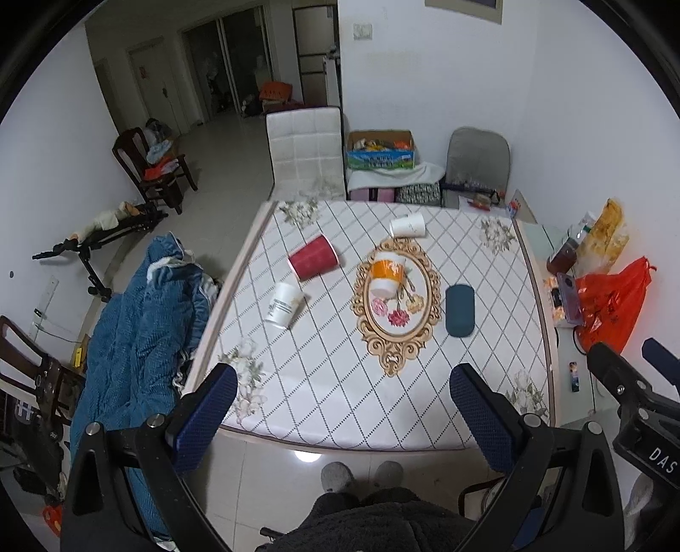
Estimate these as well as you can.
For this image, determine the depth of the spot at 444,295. The depth is 0.614 m.
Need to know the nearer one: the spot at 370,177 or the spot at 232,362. The spot at 232,362 sits closer.
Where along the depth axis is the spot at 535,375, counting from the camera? 0.469 m.
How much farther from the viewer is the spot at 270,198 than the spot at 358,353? Approximately 0.822 m.
